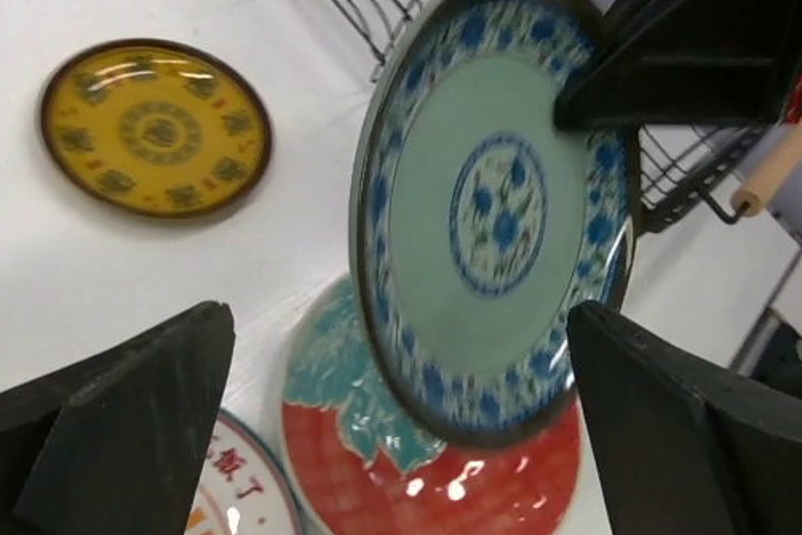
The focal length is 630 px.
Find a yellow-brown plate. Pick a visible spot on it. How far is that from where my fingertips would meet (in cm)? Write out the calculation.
Where the fingertips would meet: pixel (396, 308), depth ≈ 14.9 cm
Yellow-brown plate: pixel (152, 123), depth ≈ 43.6 cm
Ahead = object depth - fingertip depth = 43.6 - 14.9 = 28.7 cm
Right of the fingertips ≈ -18.2 cm
Down from the fingertips ≈ -9.8 cm
Distance = √(ahead² + right² + down²) = √(28.7² + (-18.2)² + (-9.8)²) = 35.4 cm
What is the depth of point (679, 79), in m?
0.224
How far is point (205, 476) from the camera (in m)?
0.344
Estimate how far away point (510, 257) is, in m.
0.221
